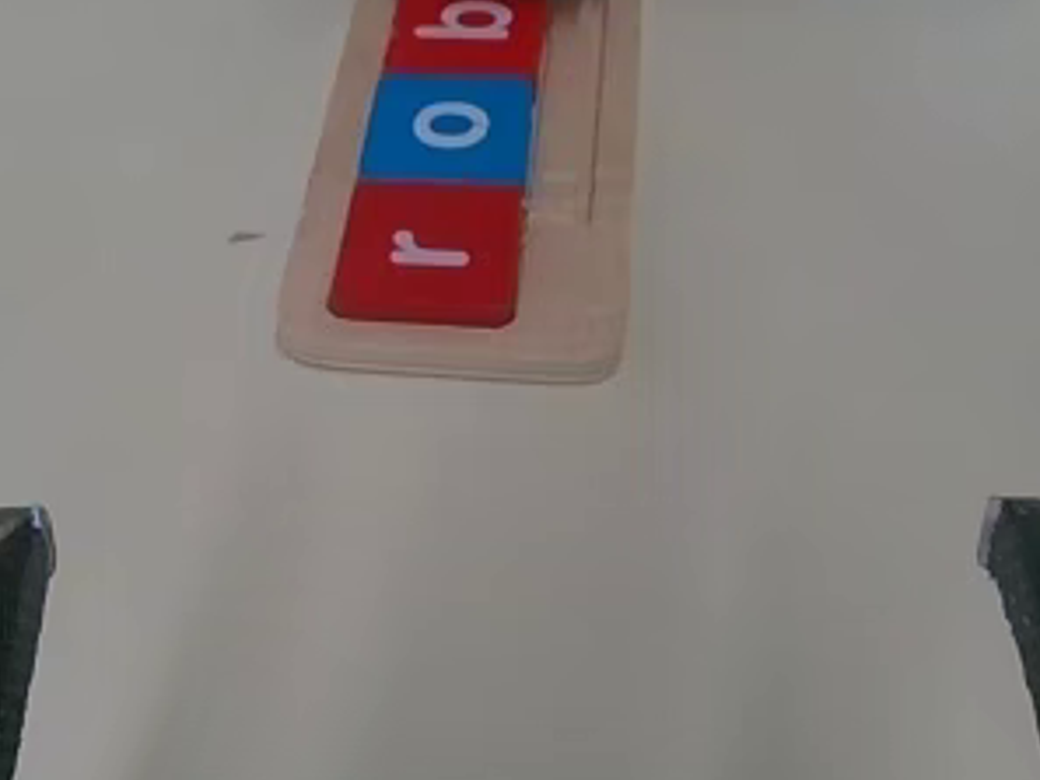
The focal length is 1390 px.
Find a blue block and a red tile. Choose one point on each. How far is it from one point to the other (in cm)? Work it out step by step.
Blue block: pixel (432, 127), depth ≈ 27.3 cm
Red tile: pixel (432, 250), depth ≈ 25.2 cm
Offset in the image plane ≈ 2.7 cm
Depth offset = 27.3 - 25.2 = 2.1 cm
Straight-line distance = √(offset in the image plane² + depth offset²) = √(2.7² + 2.1²) = 3.4 cm
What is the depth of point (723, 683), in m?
0.201
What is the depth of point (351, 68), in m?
0.288
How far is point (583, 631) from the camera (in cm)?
20.8
